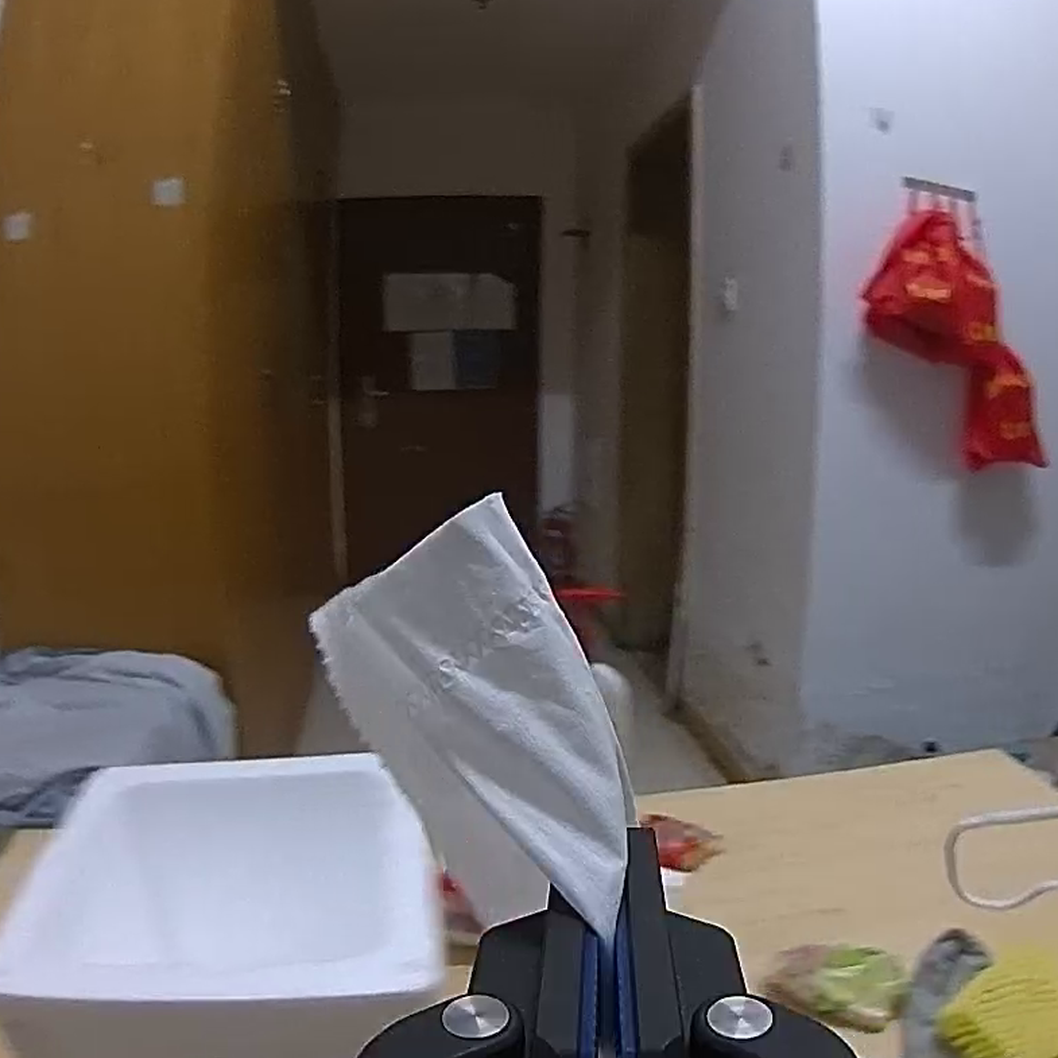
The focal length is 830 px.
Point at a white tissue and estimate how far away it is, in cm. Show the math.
Position in the image: (456, 663)
Edge pixels: (399, 561), (611, 938)
Size in the image = √((611 - 399)² + (938 - 561)²) = 433 px
True size ≈ 5.5 cm
Depth = focal length · true size / size in the image = 830 · 5.5 / 433 = 10.5 cm
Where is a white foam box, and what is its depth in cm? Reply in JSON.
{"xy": [245, 913], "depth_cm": 39.4}
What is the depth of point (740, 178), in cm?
194.0
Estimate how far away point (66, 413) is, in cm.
143.8
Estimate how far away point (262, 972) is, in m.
0.243
